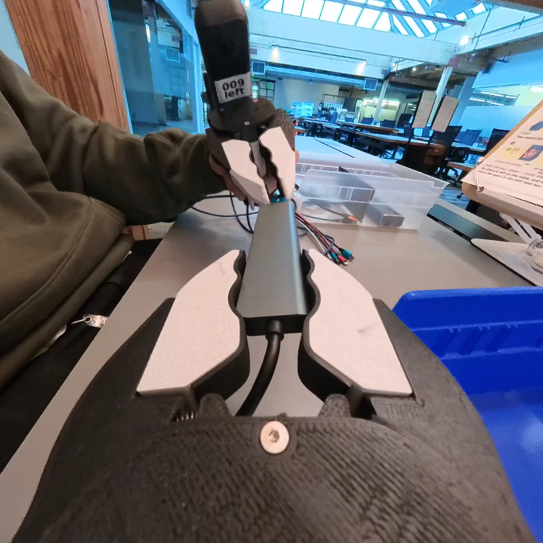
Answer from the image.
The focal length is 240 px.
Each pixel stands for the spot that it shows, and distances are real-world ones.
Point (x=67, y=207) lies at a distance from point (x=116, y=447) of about 31.9 centimetres.
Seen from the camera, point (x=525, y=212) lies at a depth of 34.7 centimetres.
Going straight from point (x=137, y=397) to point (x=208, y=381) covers 1.7 centimetres.
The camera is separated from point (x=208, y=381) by 6.6 centimetres.
